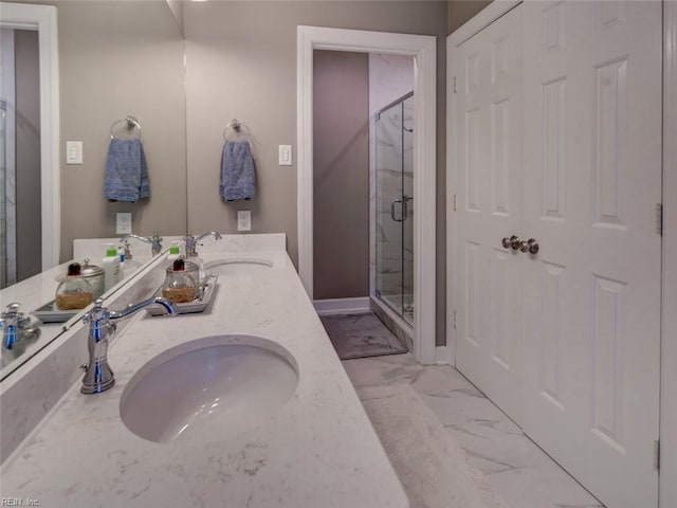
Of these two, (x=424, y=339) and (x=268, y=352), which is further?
(x=424, y=339)

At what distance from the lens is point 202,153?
2.22m

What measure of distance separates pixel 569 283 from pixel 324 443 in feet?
4.39

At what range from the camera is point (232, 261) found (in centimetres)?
203

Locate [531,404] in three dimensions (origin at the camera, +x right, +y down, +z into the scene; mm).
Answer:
(842, 657, 1789)

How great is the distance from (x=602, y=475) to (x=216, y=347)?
1.40m

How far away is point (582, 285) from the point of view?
1.47 meters

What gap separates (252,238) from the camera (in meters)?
2.28

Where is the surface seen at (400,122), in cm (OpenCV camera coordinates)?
(50, -106, 329)

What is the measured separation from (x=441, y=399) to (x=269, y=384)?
1.54 meters

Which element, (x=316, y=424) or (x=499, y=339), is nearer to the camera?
(x=316, y=424)

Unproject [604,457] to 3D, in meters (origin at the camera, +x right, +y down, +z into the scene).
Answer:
(0.91, 0.70, 1.40)

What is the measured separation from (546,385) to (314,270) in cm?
236

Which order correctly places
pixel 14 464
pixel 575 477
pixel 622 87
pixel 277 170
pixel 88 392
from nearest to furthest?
pixel 14 464
pixel 88 392
pixel 622 87
pixel 575 477
pixel 277 170

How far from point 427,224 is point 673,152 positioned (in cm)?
141

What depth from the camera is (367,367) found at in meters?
2.59

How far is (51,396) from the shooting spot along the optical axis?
25.2 inches

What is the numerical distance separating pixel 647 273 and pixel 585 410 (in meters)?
0.56

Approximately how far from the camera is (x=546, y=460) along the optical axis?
1.66 metres

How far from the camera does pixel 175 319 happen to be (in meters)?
1.06

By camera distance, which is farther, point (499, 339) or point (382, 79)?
point (382, 79)

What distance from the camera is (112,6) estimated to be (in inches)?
42.8

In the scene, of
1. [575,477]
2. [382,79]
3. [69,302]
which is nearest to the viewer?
[69,302]
